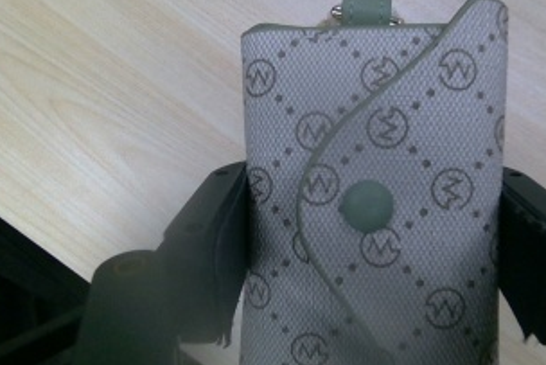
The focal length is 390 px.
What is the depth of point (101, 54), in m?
0.181
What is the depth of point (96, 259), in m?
0.199
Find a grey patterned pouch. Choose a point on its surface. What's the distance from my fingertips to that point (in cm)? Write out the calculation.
Where the fingertips would meet: at (359, 187), depth ≈ 11.2 cm
Grey patterned pouch: at (370, 220), depth ≈ 7.9 cm
Forward = object depth - fingertip depth = 7.9 - 11.2 = -3.3 cm
Right of the fingertips ≈ 0.0 cm
Down from the fingertips ≈ 0.5 cm
Total distance = √(forward² + right² + down²) = √((-3.3)² + 0.0² + 0.5²) = 3.3 cm
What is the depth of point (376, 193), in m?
0.079
